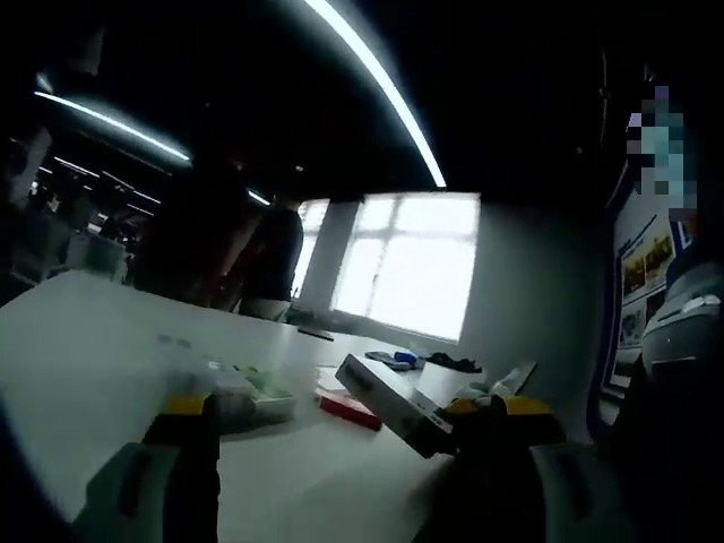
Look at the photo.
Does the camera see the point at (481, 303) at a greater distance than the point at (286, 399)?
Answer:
yes
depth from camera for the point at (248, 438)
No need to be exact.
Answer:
around 21cm
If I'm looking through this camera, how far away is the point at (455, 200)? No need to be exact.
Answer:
around 271cm
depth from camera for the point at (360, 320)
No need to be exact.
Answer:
around 306cm
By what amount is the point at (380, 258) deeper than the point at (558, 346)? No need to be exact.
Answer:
around 146cm
